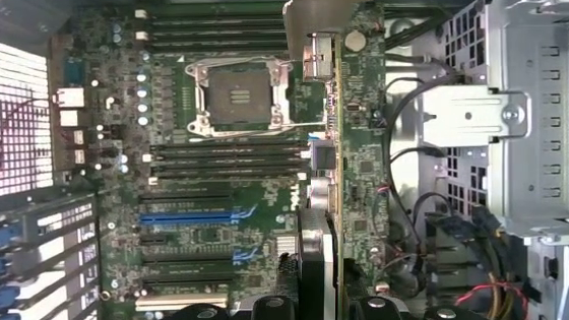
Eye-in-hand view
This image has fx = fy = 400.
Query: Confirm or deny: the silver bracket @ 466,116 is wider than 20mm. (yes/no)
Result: yes
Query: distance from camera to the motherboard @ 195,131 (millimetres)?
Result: About 386mm from the camera.
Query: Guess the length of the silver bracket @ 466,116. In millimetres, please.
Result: It measures roughly 86mm.
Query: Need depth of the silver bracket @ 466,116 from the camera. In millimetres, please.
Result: It's 316mm away.
